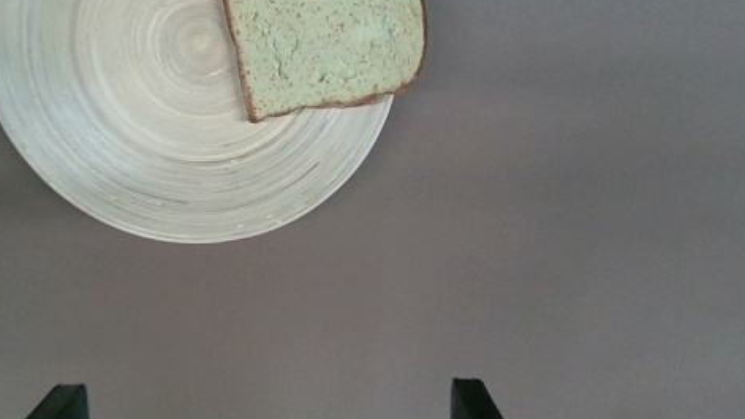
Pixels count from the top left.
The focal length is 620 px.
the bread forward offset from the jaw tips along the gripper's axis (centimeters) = 29.8
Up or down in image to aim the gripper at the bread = up
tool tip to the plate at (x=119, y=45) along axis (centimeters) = 31.0
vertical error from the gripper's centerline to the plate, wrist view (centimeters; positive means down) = -12.4
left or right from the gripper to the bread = right
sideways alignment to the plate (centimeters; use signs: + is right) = -13.6
